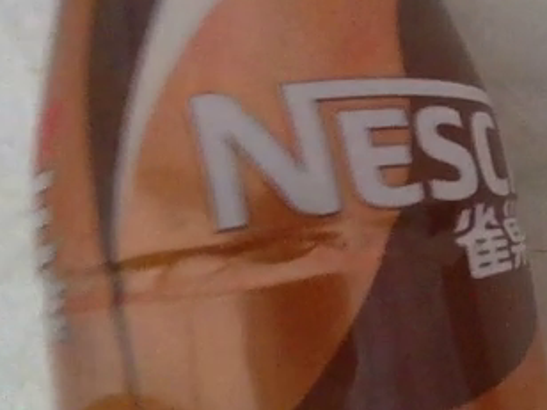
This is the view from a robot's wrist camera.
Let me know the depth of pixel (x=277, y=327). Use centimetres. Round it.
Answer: 6 cm
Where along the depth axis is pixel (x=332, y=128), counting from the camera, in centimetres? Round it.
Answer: 7 cm
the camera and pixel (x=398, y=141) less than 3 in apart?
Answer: yes
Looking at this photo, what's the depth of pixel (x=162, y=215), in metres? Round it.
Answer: 0.06 m
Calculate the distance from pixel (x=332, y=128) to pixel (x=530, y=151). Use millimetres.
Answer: 52 mm
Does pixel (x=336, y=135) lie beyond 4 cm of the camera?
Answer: yes
